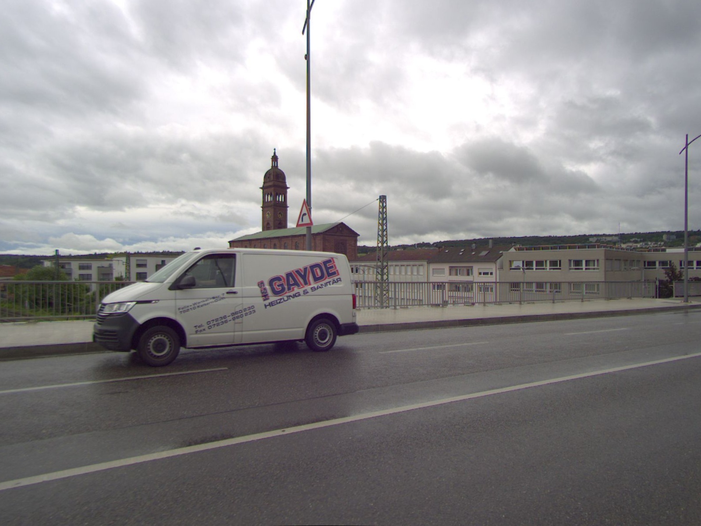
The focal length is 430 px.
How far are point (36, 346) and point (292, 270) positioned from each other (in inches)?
194

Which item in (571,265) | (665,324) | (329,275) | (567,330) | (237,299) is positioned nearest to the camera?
(237,299)

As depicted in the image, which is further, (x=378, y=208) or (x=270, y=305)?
(x=378, y=208)

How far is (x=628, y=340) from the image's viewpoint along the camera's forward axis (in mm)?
9538

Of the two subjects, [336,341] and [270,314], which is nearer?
[270,314]

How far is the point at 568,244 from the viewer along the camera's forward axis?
65.0 metres

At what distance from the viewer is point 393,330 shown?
1059 cm

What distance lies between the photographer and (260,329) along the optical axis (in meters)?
7.63

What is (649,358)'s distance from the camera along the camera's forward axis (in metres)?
7.52

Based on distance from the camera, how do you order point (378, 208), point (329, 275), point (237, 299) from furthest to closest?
point (378, 208)
point (329, 275)
point (237, 299)

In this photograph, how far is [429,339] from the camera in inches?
370

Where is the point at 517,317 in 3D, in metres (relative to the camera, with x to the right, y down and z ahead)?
(5.76, 1.82, 15.32)

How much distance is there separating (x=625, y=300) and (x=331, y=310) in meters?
18.8

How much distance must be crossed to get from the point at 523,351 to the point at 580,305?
38.9 ft

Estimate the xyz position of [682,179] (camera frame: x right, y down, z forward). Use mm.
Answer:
(17623, -4265, 24025)

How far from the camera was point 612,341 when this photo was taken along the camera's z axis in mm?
9256

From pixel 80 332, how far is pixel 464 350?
7.65 meters

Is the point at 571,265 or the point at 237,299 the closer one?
the point at 237,299

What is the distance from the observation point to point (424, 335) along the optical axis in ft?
32.9

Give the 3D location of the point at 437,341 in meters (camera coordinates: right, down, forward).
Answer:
(1.82, 1.58, 9.15)

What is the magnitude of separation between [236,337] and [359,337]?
2.71 m

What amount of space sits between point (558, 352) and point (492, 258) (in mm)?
68317

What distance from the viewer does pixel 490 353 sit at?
25.4ft
